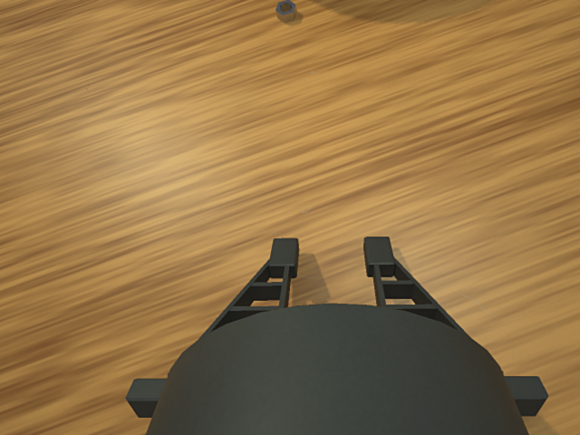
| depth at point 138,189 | 17.4 centimetres |
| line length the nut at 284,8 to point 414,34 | 7.1 centimetres |
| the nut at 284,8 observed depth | 19.4 centimetres |
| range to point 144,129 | 18.5 centimetres |
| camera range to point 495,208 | 14.1 centimetres |
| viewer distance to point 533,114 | 15.2 centimetres |
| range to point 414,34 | 17.6 centimetres |
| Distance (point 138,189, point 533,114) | 18.3 centimetres |
